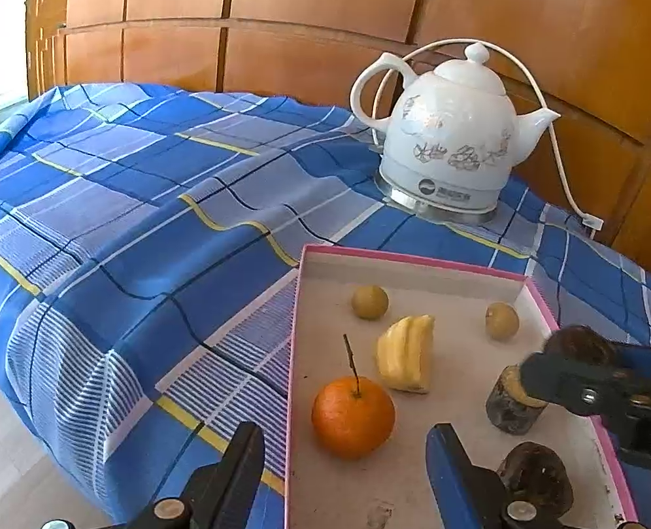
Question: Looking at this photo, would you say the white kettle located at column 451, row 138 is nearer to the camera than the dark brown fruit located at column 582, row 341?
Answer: No

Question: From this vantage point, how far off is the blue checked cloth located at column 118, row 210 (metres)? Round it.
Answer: It's roughly 0.36 metres from the lens.

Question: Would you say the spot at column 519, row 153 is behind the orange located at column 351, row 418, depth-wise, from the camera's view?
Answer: Yes

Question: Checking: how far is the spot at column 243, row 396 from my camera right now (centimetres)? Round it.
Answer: 21 centimetres or so.

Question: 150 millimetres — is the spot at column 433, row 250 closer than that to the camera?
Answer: No

